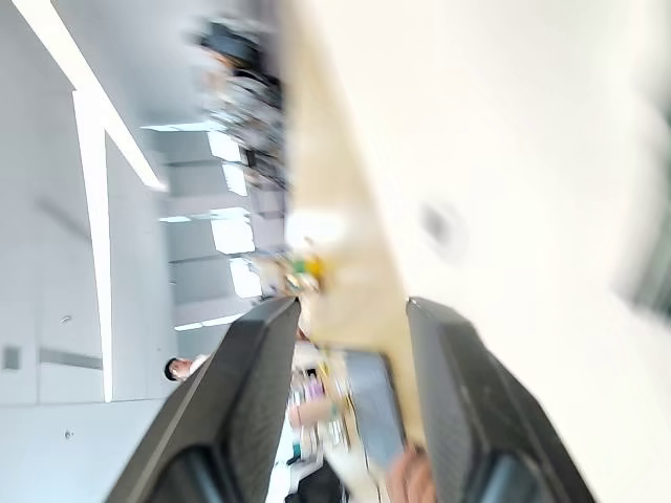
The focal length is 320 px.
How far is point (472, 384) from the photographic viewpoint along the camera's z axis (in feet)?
0.202

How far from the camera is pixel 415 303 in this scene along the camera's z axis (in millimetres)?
94

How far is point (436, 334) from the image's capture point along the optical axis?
7.3cm

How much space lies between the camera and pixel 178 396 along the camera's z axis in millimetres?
60

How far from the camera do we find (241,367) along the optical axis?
6.5 centimetres

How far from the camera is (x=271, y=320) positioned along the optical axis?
7.8cm

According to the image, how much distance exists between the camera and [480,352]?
0.222 feet
